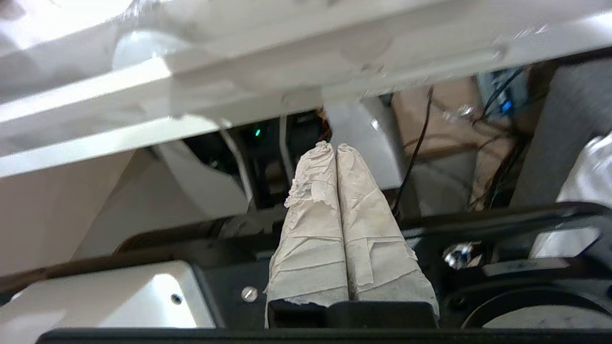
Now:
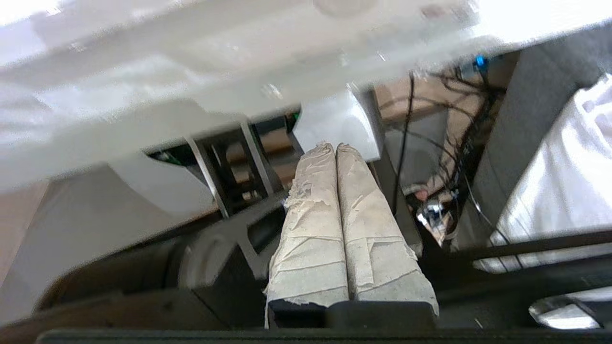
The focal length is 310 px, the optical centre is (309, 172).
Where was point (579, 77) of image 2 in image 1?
[595, 127]
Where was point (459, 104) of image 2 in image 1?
[488, 146]
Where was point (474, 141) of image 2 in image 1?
[504, 185]
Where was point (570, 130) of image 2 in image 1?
[584, 175]
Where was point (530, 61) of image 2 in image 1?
[553, 110]
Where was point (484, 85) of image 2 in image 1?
[512, 130]
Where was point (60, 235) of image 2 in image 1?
[120, 223]
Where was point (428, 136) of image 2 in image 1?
[456, 174]
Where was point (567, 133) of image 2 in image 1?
[582, 178]
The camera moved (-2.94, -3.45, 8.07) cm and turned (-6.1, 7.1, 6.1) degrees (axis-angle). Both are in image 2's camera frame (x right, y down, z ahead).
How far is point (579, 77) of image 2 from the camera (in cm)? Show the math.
In image 1: (595, 127)
Lens distortion: small
With the camera's turn undone = (595, 127) rotated by (6.1, -7.1, -6.1) degrees = (529, 72)
Shift in x = 529 - 579 = -50 px
Pixels from centre = 529 - 309 = 220 px
Depth = (focal length * move right - pixels from centre * move ahead) / shift = (310 * (-2.94) - 220 * 8.07) / (-50) = (-911.4 - 1775.4) / (-50) = -2686.8 / (-50) = 53.7 cm
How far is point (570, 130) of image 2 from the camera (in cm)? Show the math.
In image 1: (584, 175)
Lens distortion: small
With the camera's turn undone = (584, 175) rotated by (6.1, -7.1, -6.1) degrees = (521, 118)
Shift in x = 521 - 570 = -49 px
Pixels from centre = 521 - 309 = 212 px
Depth = (focal length * move right - pixels from centre * move ahead) / shift = (310 * (-2.94) - 212 * 8.07) / (-49) = (-911.4 - 1710.84) / (-49) = -2622.24 / (-49) = 53.5 cm
